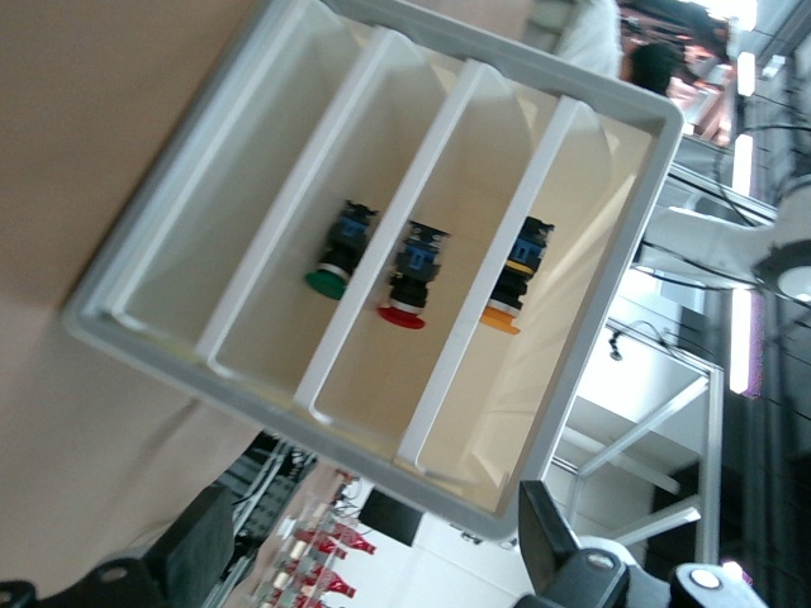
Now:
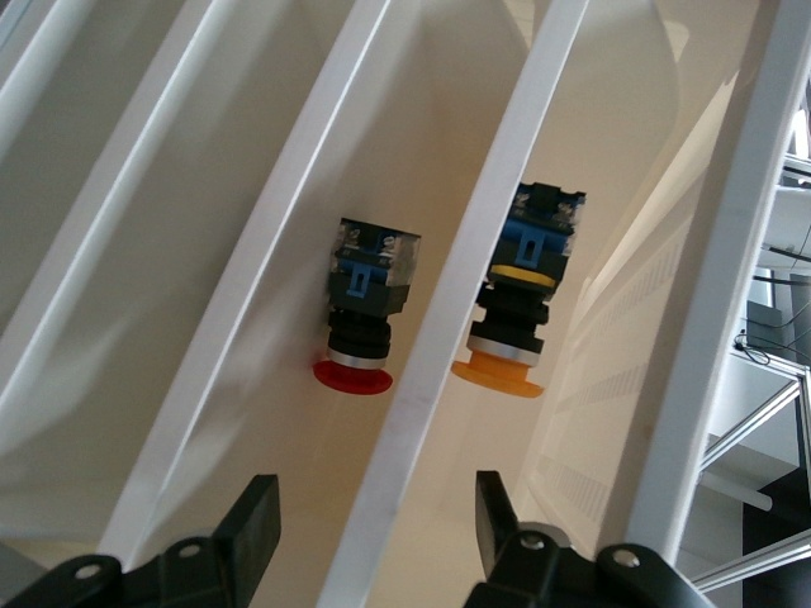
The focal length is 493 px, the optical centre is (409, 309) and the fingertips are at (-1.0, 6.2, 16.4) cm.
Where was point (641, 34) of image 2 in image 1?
[593, 140]
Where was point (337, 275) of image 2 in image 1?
[403, 254]
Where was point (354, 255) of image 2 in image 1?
[415, 243]
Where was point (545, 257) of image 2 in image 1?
[529, 258]
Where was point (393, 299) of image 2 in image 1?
[433, 272]
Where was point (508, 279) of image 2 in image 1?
[509, 268]
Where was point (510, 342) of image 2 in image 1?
[505, 302]
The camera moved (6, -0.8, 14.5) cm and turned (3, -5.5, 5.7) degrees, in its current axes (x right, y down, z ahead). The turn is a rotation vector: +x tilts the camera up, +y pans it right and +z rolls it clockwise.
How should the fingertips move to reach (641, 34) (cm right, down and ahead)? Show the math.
Match in image 1: (593, 140)
Lens distortion: small
Without the rotation = (593, 140) rotated by (-3, 5.5, -5.7) degrees = (628, 142)
Parallax in y = 142 - 34 = 108 px
Pixels from centre = 142 - 309 = -167 px
Depth = (focal length * move down - pixels from centre * move ahead) / parallax = (493 * (-0.8) - (-167) * 14.5) / 108 = (-394.4 - (-2421.5)) / 108 = 2027.1 / 108 = 18.8 cm
Right of the camera ~ 9.0 cm
Down from the camera ~ -10.6 cm
Offset = (right, down, depth) - fingertips = (9.0, -10.6, 18.8) - (-1.0, 6.2, 16.4) = (10.0, -16.8, 2.4) cm
Between the fingers? no
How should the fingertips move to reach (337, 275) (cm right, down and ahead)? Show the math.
Match in image 1: (403, 254)
Lens distortion: small
Without the rotation = (403, 254) rotated by (-3, 5.5, -5.7) degrees = (446, 278)
Parallax in x = 446 - 337 = 109 px
Pixels from centre = 446 - 409 = 37 px
Depth = (focal length * move right - pixels from centre * move ahead) / parallax = (493 * 6 - 37 * 14.5) / 109 = (2958 - 536.5) / 109 = 2421.5 / 109 = 22.2 cm
Right of the camera = (x - centre x) * depth / focal length = (337 - 409) * 22.2 / 493 = -3.2 cm
Down from the camera = (y - centre y) * depth / focal length = (275 - 309) * 22.2 / 493 = -1.5 cm
Offset = (right, down, depth) - fingertips = (-3.2, -1.5, 22.2) - (-1.0, 6.2, 16.4) = (-2.2, -7.7, 5.8) cm
Between the fingers? no
